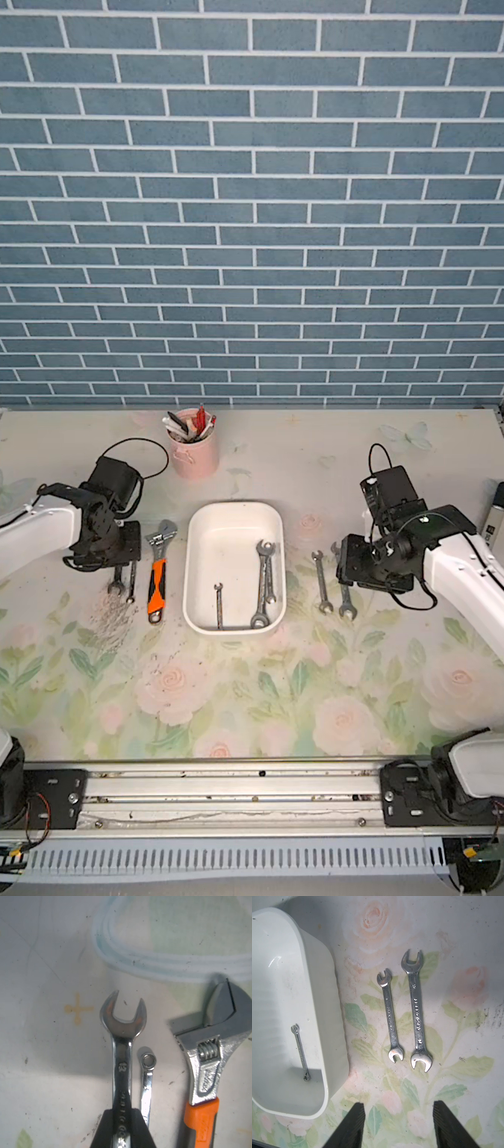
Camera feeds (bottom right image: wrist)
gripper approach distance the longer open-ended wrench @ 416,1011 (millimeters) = 115
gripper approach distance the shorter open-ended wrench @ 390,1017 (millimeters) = 123
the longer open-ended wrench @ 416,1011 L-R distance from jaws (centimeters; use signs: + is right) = 3.0
